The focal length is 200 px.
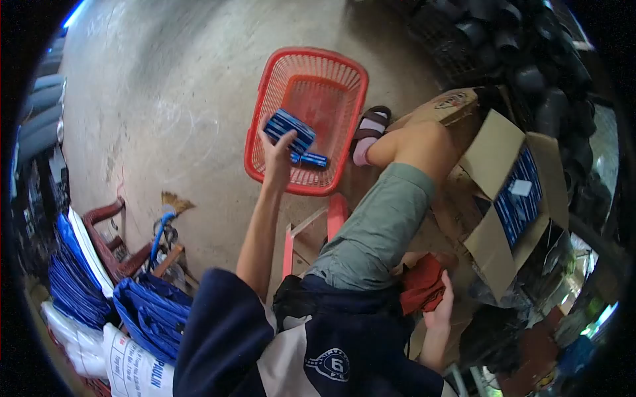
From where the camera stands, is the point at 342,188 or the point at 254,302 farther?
the point at 342,188

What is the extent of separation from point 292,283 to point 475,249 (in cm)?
42.6

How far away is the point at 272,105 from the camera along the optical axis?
2.108ft

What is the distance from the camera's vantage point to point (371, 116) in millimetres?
743

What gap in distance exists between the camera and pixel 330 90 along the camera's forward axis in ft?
2.374

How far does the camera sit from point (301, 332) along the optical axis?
0.748ft

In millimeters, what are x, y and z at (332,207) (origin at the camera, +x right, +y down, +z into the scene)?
(39, 19, 779)

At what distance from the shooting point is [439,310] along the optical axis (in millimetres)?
333

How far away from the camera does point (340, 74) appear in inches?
33.96

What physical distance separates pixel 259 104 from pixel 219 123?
36.2cm

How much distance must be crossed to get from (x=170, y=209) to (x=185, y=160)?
0.311 metres

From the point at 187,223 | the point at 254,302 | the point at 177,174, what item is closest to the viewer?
the point at 254,302

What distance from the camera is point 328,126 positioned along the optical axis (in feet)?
2.550

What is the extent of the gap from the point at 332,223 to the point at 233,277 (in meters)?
0.440

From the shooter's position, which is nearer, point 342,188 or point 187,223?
point 342,188

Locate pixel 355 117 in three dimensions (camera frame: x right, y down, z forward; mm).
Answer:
(99, -253, 561)

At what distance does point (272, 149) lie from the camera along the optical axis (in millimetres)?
387

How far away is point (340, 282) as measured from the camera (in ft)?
1.174

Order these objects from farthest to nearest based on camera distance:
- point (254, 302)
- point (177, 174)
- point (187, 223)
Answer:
point (187, 223), point (177, 174), point (254, 302)

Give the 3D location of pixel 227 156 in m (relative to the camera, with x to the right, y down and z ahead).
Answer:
(-0.430, -0.209, 0.836)

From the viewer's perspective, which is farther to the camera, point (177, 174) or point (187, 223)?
point (187, 223)

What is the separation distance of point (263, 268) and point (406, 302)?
1.029 ft

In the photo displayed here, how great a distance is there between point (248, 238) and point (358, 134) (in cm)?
59.4
